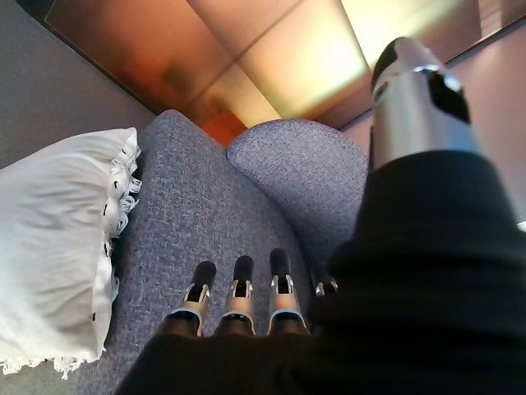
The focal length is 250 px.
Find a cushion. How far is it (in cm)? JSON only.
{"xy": [53, 246], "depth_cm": 34.6}
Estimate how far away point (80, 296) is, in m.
0.333
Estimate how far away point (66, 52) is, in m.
0.932
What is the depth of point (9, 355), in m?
0.312
